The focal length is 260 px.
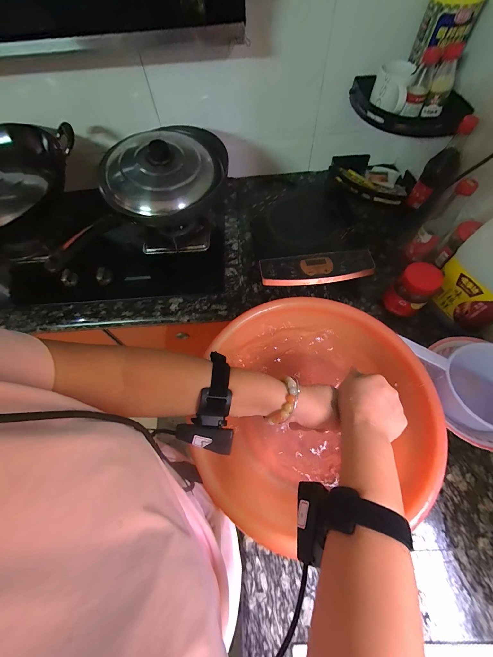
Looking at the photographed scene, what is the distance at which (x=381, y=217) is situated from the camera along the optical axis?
0.76 meters

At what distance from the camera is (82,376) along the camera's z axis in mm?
237

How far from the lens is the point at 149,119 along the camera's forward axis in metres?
0.94

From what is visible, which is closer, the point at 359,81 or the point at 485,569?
the point at 485,569

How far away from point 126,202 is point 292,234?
43.0 centimetres

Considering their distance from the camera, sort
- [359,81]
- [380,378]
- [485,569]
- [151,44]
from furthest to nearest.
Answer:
1. [359,81]
2. [151,44]
3. [485,569]
4. [380,378]

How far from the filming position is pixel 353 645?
16.3 cm

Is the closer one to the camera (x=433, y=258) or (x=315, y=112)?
(x=433, y=258)

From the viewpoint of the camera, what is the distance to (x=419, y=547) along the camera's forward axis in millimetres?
417

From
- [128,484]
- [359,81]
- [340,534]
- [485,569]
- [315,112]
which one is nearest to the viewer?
[128,484]

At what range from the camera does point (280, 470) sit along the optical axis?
43.5cm

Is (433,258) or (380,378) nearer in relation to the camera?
(380,378)

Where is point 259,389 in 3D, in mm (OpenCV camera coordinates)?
(15, 72, 302)

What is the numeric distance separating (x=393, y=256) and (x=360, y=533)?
689 millimetres

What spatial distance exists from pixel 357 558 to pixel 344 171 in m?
1.03

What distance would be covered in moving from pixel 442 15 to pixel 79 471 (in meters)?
1.00

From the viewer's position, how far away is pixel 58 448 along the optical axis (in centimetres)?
15.7

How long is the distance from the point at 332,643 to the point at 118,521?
16.5 cm

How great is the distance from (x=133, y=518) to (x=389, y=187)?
1033 mm

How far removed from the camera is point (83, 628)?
0.12m

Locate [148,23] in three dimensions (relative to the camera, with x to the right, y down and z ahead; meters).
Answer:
(-0.196, -0.610, 0.511)

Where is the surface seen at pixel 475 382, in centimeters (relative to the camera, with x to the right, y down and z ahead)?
(43.3, 10.2, 48.3)

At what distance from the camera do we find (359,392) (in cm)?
32.1
